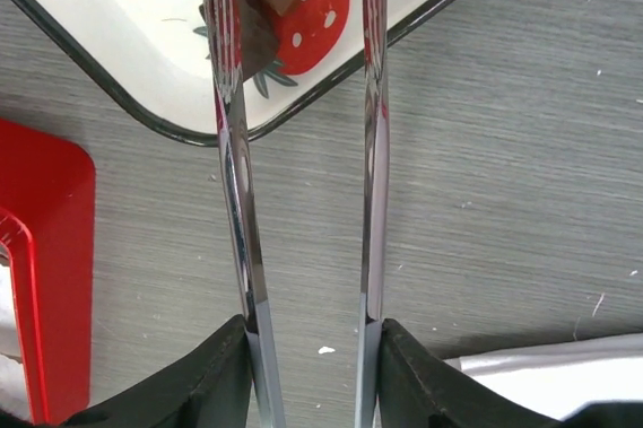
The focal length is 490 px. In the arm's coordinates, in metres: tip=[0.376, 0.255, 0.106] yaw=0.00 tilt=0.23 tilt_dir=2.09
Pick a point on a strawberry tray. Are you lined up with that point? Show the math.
Strawberry tray: pixel (142, 53)
Going straight down, the gripper lands at: (337, 176)
Error right in the image ≈ -0.075 m
Error up in the image ≈ 0.054 m
Image right, in the arm's axes = (cos(yaw), sin(yaw)) = (cos(0.00), sin(0.00)) = (1.000, 0.000)
Image up, in the arm's axes = (-sin(yaw), cos(yaw)) = (0.000, 1.000)
Move = error right * image right + error up * image up = -0.075 * (1.000, 0.000) + 0.054 * (0.000, 1.000) = (-0.075, 0.054) m
New position = tip + move = (0.376, 0.255) + (-0.075, 0.054) = (0.301, 0.309) m
Distance to move = sqrt((-0.075)^2 + 0.054^2) = 0.092 m
Lined up (within 0.02 m)? 0.092 >= 0.02, so no
